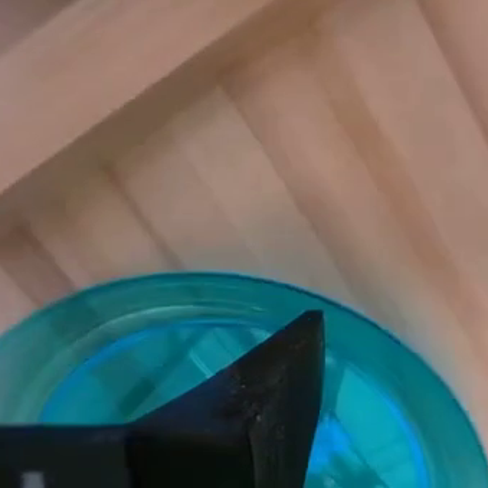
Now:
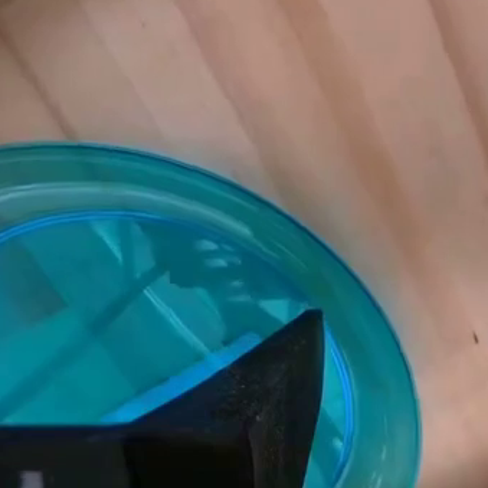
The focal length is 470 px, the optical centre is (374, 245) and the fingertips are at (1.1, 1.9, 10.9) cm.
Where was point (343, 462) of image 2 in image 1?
out of view
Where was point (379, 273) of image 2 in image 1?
[443, 353]
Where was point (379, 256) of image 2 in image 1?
[444, 341]
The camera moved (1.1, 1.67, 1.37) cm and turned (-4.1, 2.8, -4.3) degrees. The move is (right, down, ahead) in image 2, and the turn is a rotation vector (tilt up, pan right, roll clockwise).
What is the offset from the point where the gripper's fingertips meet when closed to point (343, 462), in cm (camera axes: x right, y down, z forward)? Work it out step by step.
Match in image 1: out of view, so can't triangulate
Estimated depth ≈ 14.8 cm
Right of the camera = (x - centre x) · depth / focal length = (343 - 374) · 14.8 / 470 = -1.0 cm
Down from the camera = (y - centre y) · depth / focal length = (462 - 245) · 14.8 / 470 = 6.8 cm
From the fingertips = (right, down, depth) - fingertips = (-1.0, 6.8, 14.8) - (1.1, 1.9, 10.9) = (-2.1, 4.9, 3.9) cm
Between the fingers? no
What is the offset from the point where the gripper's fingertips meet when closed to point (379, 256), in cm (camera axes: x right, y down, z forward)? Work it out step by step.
Match in image 1: (444, 341)
Lens distortion: small
Corrected for the turn = (444, 341) rotated by (4.1, -2.8, 4.3) degrees = (414, 310)
Disparity in y = 310 - 256 = 54 px
Pixels from centre = 310 - 245 = 65 px
Depth = (focal length · move down - pixels from centre · move ahead) / disparity = (470 · 1.67 - 65 · 1.37) / 54 = (784.9 - 89.05) / 54 = 695.85 / 54 = 12.9 cm
Right of the camera = (x - centre x) · depth / focal length = (379 - 374) · 12.9 / 470 = 0.1 cm
Down from the camera = (y - centre y) · depth / focal length = (256 - 245) · 12.9 / 470 = 0.3 cm
From the fingertips = (right, down, depth) - fingertips = (0.1, 0.3, 12.9) - (1.1, 1.9, 10.9) = (-1.0, -1.6, 2.0) cm
Between the fingers? no
